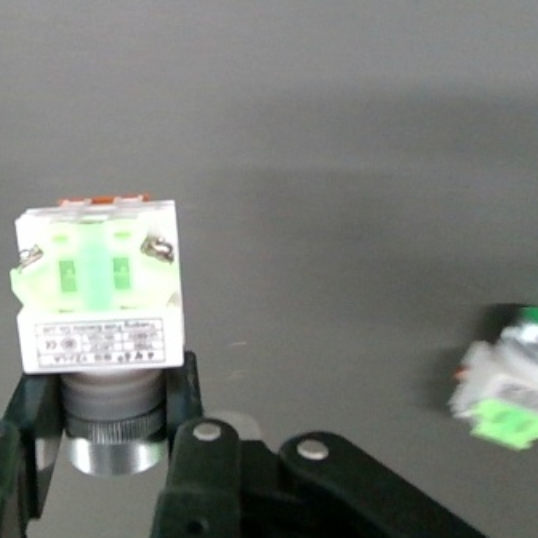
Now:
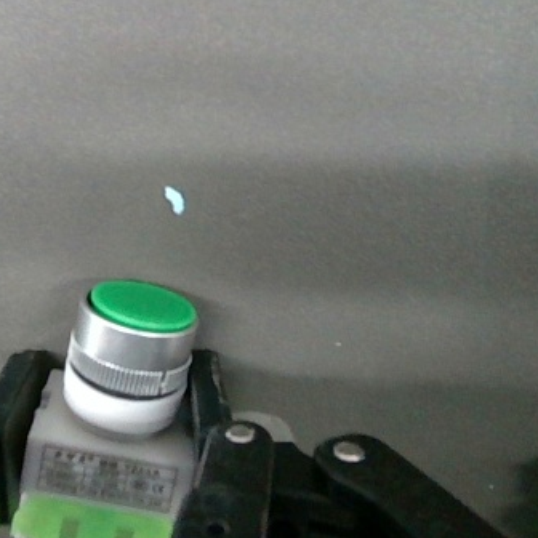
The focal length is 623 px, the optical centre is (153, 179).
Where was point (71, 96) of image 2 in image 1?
[499, 218]
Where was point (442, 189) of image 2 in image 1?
out of view
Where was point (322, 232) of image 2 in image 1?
out of view
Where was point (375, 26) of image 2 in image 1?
out of view
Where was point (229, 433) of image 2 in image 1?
on the gripper
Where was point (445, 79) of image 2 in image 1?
out of view
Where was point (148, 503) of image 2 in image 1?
out of view
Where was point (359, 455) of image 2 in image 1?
on the gripper
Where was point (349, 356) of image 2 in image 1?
out of view
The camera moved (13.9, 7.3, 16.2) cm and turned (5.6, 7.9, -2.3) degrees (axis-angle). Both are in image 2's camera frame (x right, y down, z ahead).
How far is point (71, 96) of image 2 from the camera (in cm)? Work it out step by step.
In image 1: (499, 218)
Lens distortion: small
Corrected for the turn = (499, 218) rotated by (-5.6, -7.9, 2.3) degrees = (394, 287)
Disparity in x = 394 − 71 = 323 px
Pixels from centre = 394 − 153 = 241 px
Depth = (focal length × move right − pixels from centre × move ahead) ÷ disparity = (623 × 13.9 − 241 × 16.2) ÷ 323 = (8659.7 − 3904.2) ÷ 323 = 4755.5 ÷ 323 = 14.7 cm
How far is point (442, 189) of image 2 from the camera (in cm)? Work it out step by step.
In image 1: out of view, so can't triangulate
Estimated depth ≈ 14.5 cm
